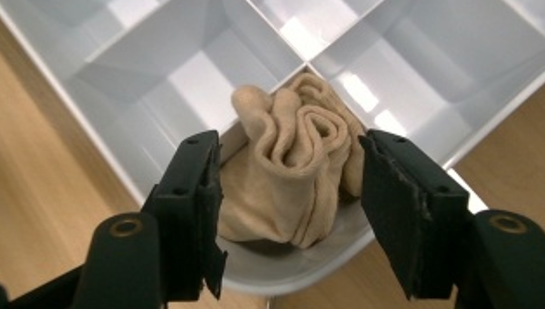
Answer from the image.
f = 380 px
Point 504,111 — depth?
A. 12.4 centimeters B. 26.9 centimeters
A.
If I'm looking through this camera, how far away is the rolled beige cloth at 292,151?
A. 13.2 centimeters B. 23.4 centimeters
A.
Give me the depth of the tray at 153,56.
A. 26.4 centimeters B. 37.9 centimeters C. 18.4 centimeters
C.
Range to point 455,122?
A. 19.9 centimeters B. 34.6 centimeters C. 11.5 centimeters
A.
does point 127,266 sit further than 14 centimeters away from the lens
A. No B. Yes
A.
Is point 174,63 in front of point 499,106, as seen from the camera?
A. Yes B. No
B.
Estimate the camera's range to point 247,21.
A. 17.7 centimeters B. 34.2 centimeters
A.
